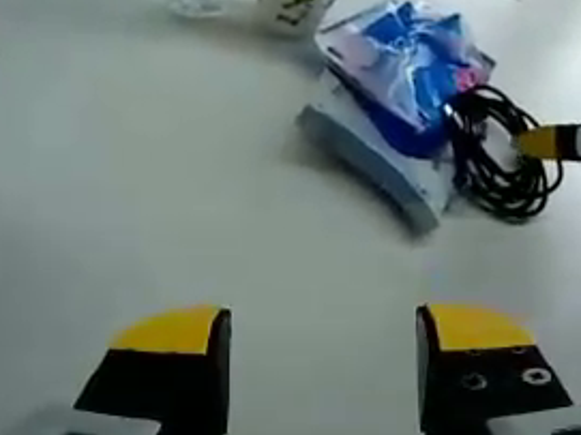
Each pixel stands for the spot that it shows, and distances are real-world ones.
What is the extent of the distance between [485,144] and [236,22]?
21.3cm

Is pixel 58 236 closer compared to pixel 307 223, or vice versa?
pixel 58 236

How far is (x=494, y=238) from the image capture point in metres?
0.276

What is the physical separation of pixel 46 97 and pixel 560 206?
0.370 metres

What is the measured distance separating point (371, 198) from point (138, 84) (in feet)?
0.496

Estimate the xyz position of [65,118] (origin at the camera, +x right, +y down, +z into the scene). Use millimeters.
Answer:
(-120, -46, 216)

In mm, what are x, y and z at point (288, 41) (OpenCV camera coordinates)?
(-3, -128, 315)

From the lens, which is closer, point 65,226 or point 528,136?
point 65,226

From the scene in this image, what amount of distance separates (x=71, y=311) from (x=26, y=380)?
3.7 centimetres

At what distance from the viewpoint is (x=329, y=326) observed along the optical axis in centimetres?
21.0

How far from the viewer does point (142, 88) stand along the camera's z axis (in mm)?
245

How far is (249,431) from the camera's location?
17.2cm

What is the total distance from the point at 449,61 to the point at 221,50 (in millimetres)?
185

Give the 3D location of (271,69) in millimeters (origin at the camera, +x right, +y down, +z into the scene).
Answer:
(-14, -98, 291)

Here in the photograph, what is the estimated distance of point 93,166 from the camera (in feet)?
0.687

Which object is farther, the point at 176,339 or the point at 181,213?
the point at 181,213

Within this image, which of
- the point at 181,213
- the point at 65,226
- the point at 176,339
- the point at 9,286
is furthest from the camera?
the point at 181,213

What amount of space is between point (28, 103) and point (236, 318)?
15.5cm

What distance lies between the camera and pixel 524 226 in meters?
0.291

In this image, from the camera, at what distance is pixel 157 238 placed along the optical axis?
0.203 metres

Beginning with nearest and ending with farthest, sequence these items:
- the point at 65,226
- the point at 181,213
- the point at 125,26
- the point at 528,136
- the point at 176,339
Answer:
1. the point at 176,339
2. the point at 65,226
3. the point at 181,213
4. the point at 125,26
5. the point at 528,136

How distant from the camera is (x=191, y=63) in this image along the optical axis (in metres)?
0.269

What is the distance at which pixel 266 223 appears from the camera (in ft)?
0.750
